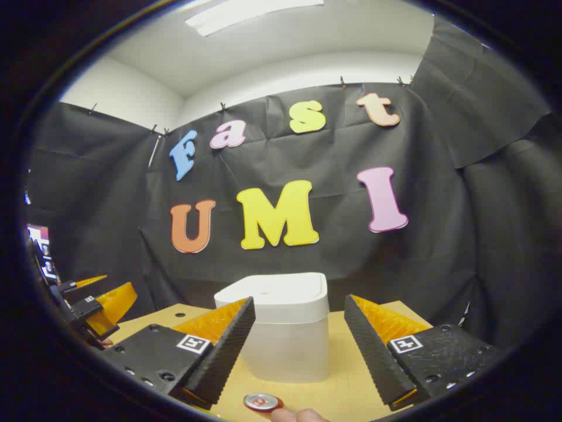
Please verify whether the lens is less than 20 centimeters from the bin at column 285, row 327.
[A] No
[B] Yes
[A] No
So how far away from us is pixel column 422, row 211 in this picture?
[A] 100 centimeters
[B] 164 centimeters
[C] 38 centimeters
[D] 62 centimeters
[D] 62 centimeters
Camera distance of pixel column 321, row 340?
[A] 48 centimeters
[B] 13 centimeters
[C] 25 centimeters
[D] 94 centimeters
[C] 25 centimeters
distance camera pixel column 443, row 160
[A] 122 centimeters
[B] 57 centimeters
[B] 57 centimeters
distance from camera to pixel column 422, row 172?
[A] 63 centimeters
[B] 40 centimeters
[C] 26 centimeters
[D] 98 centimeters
[A] 63 centimeters
